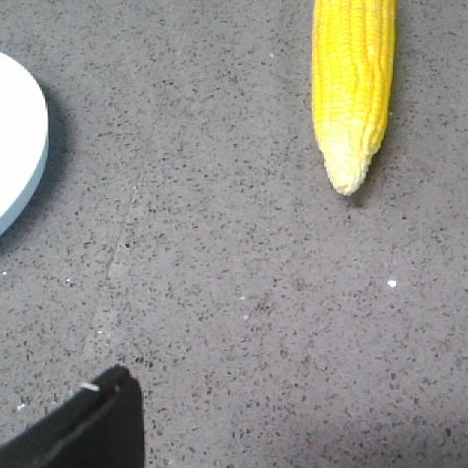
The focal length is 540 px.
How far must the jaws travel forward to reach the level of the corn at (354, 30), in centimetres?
The corn at (354, 30): 23.8 centimetres.

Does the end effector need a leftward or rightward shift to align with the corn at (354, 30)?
The answer is right.

